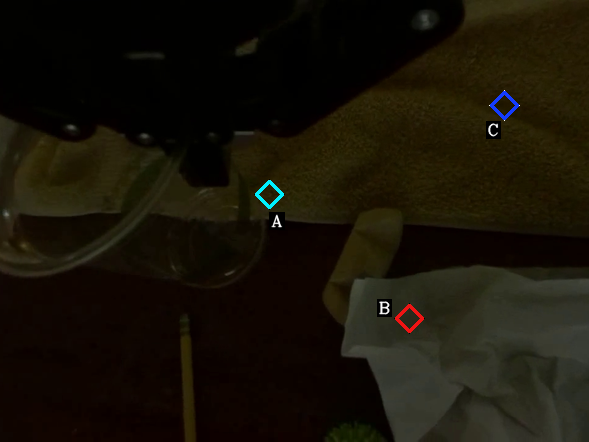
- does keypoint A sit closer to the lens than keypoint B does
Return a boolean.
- false
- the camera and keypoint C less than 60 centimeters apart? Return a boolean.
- true
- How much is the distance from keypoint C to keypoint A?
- 15.8 centimeters
